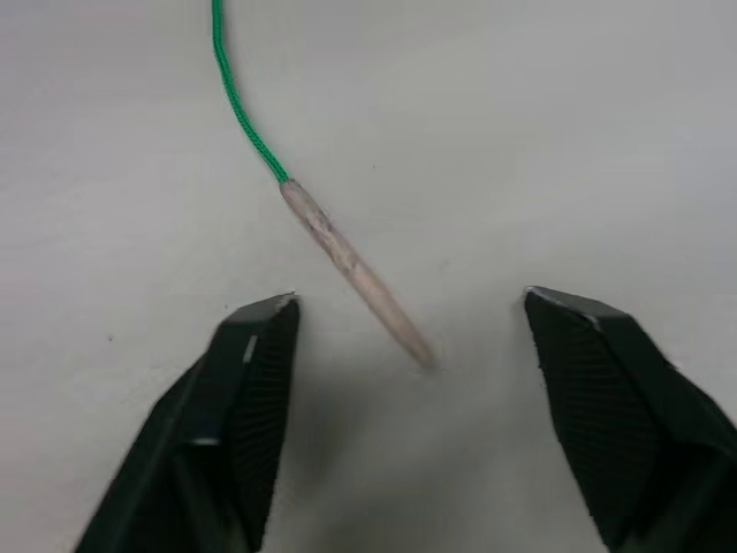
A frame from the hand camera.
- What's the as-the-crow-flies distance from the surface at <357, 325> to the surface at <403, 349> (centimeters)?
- About 1.2 centimeters
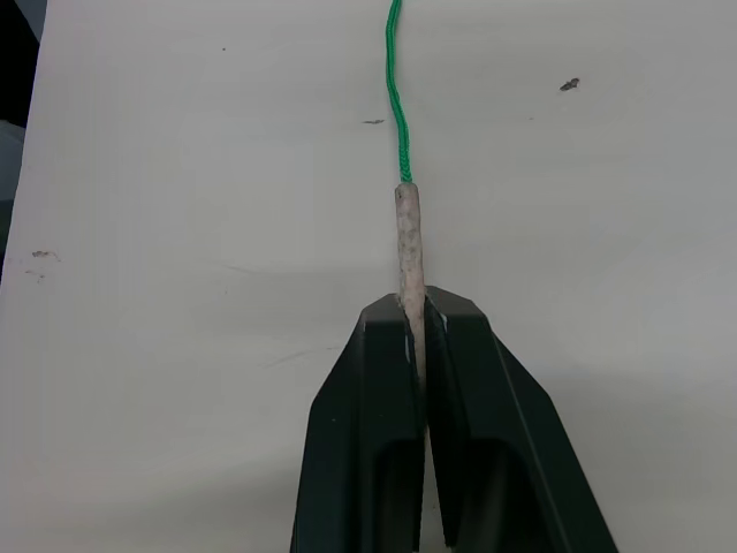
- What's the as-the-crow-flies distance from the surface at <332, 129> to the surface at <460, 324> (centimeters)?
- About 7.6 centimeters
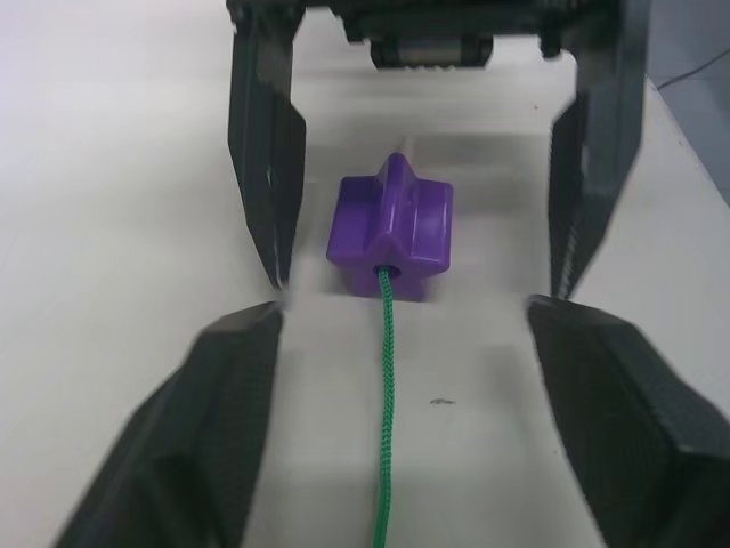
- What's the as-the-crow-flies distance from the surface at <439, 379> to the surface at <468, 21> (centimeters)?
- About 9.5 centimeters
